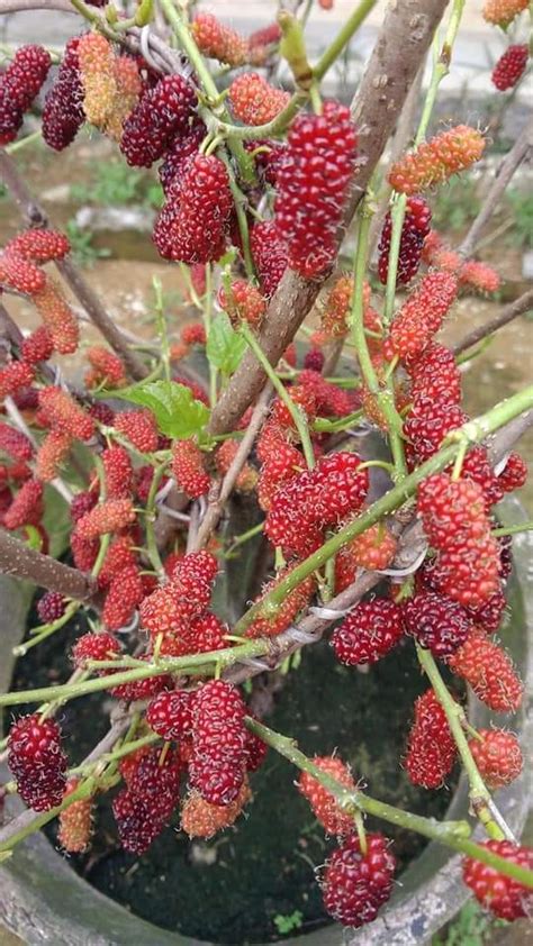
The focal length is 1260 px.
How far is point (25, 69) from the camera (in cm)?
36.8
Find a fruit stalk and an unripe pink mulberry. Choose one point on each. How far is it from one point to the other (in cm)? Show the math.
Fruit stalk: at (363, 346), depth ~ 34.2 cm
Unripe pink mulberry: at (437, 160), depth ~ 32.1 cm
Gap across the image ~ 4.9 cm
Depth gap = 34.2 - 32.1 = 2.1 cm
Total distance = sqrt(gap across the image**2 + depth gap**2) = sqrt(4.9**2 + 2.1**2) = 5.3 cm
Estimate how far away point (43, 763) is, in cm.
34.2
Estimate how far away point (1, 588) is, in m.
0.502
